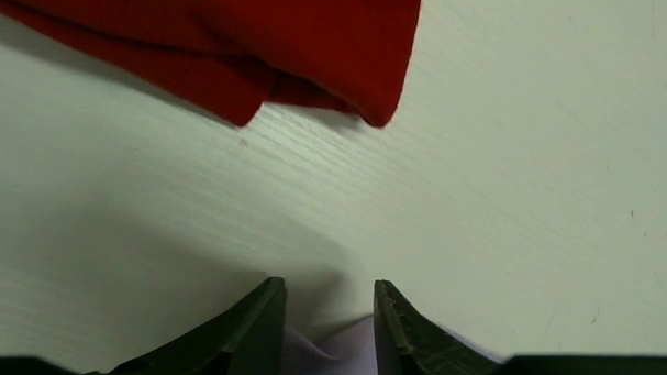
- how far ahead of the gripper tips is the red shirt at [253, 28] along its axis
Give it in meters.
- 0.024 m.
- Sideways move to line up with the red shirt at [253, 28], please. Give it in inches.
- Left by 0.7 in.
